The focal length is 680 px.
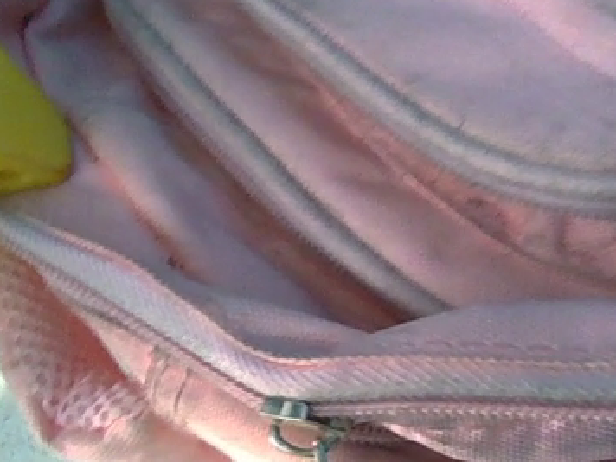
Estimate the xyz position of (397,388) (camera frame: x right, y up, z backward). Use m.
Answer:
(0.012, -0.020, -0.086)

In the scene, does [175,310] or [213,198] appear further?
[213,198]

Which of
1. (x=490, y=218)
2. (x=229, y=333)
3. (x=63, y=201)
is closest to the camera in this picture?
(x=229, y=333)

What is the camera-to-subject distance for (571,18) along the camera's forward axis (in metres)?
0.120

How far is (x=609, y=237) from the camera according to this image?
0.363ft

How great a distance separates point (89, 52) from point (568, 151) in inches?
4.59

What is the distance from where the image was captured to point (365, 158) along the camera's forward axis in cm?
12.8

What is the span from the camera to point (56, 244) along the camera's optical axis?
0.123 meters

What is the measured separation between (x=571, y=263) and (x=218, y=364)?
62 millimetres

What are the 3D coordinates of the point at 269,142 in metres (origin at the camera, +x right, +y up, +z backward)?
(-0.007, 0.017, -0.133)

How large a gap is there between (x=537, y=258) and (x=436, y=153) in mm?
25

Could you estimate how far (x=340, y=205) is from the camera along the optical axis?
124 mm

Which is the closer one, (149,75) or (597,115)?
(597,115)

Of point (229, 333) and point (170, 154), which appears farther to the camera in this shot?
point (170, 154)

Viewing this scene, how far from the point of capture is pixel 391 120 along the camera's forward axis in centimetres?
12.2

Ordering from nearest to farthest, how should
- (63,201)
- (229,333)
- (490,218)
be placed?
(229,333)
(490,218)
(63,201)

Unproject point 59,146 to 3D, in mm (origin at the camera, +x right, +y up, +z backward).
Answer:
(-50, 17, -142)

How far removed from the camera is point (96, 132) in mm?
149

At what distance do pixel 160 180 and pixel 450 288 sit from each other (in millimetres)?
62

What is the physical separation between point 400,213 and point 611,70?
1.66 inches

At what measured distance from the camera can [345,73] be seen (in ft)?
0.416

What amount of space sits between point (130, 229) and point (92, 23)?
70 millimetres

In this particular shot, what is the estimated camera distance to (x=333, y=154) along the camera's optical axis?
129 millimetres
